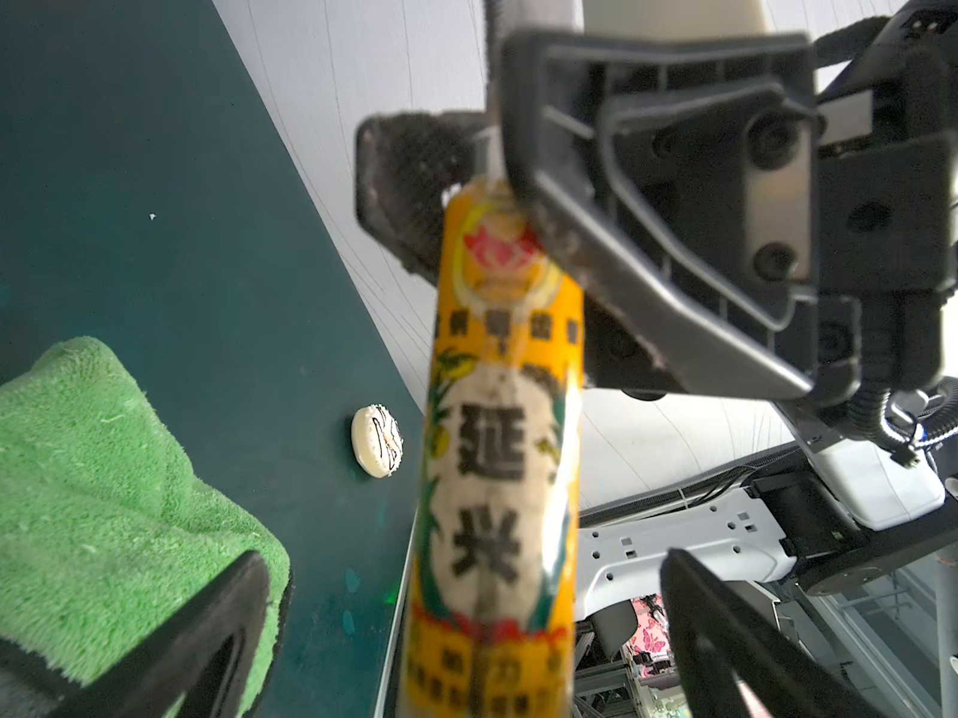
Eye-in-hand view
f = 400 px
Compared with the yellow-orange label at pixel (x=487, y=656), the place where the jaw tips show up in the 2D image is higher.
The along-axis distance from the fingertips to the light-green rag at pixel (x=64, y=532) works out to 25 millimeters.
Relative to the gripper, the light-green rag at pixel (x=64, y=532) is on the left.
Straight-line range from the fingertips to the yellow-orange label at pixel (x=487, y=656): 41 millimeters.
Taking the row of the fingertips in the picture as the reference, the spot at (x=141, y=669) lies below it.
